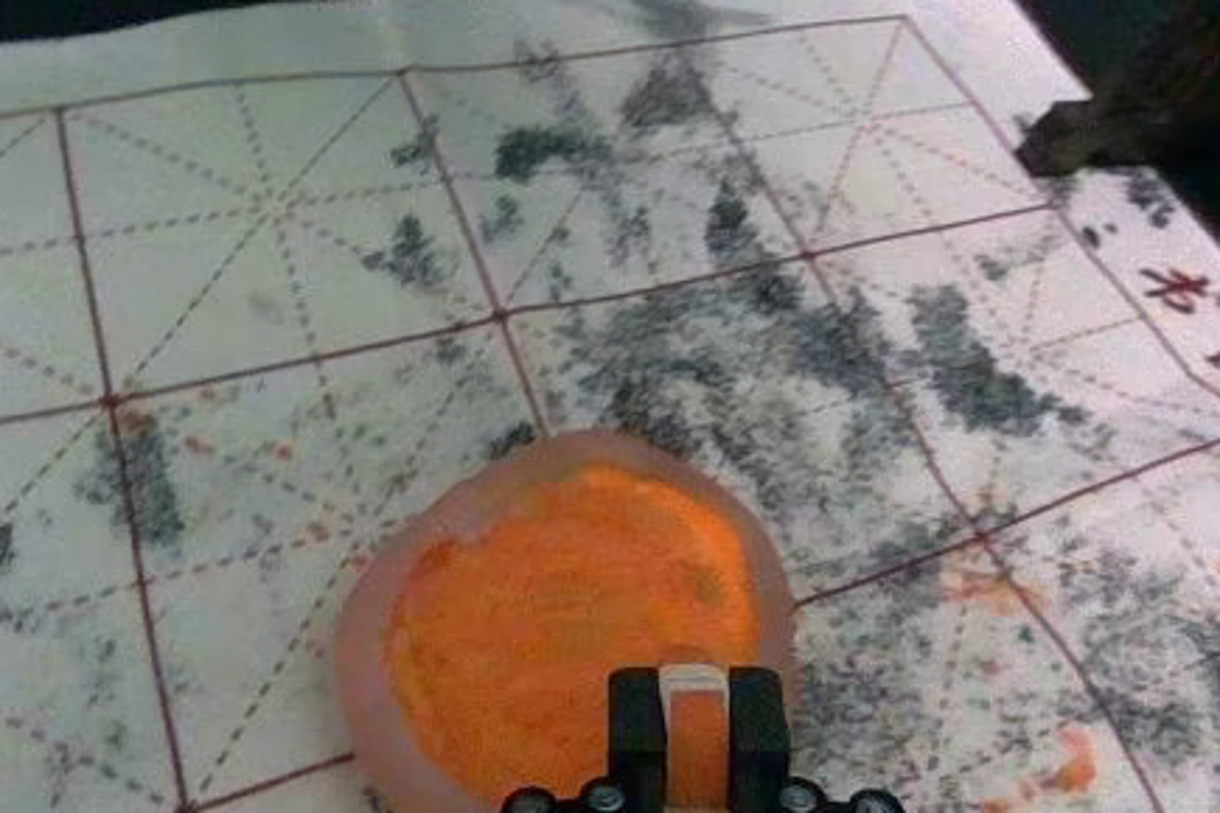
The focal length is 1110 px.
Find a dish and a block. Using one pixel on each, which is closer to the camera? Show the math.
Dish: pixel (570, 615), depth: about 24.0 cm
Block: pixel (696, 752), depth: about 14.8 cm
Depths: 14.8 < 24.0
Closer to the camera: block
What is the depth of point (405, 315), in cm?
29.5
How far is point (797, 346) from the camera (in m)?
0.315
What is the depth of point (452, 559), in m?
0.241
